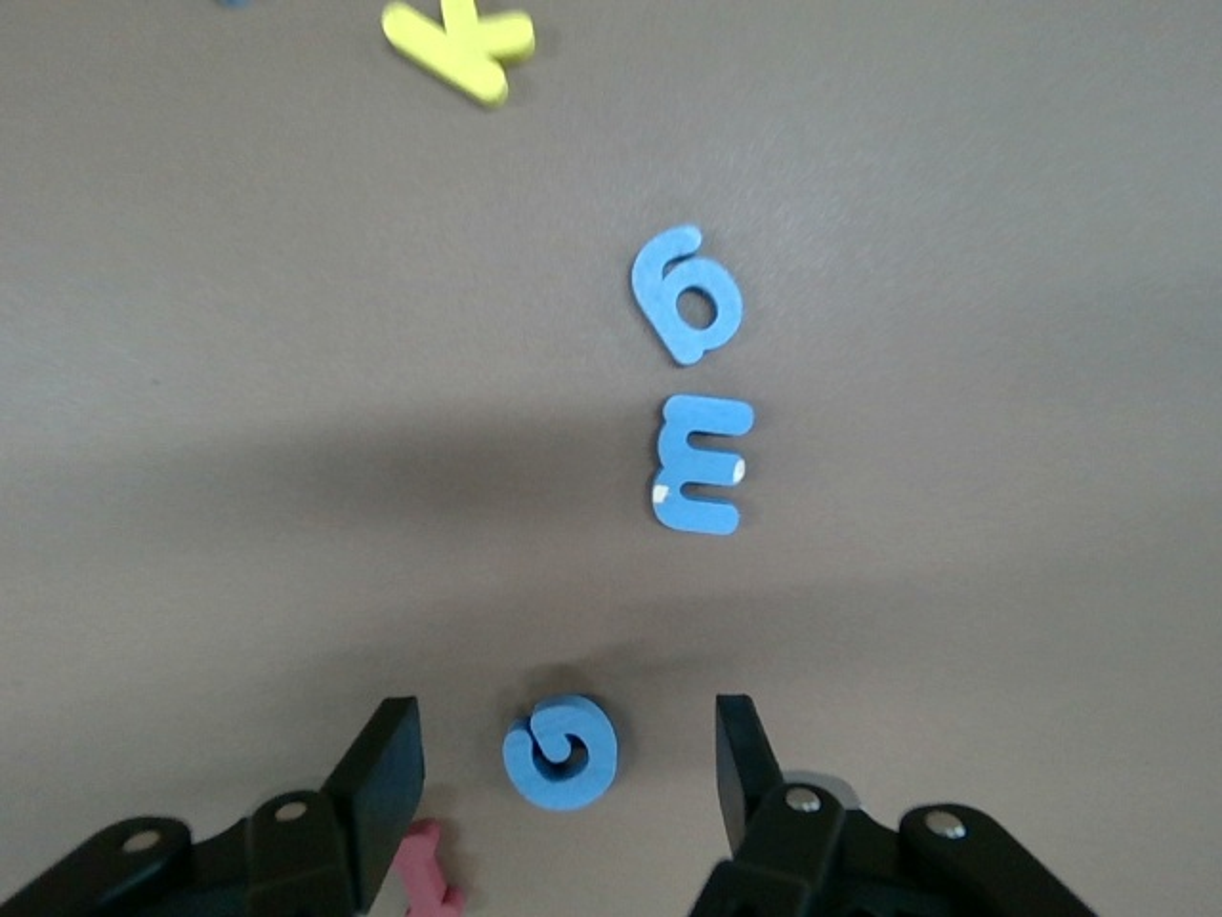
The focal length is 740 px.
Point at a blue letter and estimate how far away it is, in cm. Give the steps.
Position in the image: (690, 415)
Opposite edges: (690, 532), (710, 397)
Size in the image = √((710 - 690)² + (532 - 397)²) = 136 px
Physical size ≈ 3.6 cm
Depth = focal length × physical size / size in the image = 740 × 3.6 / 136 = 19.6 cm
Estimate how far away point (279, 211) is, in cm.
19.3
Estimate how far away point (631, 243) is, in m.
0.20
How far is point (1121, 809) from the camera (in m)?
0.22
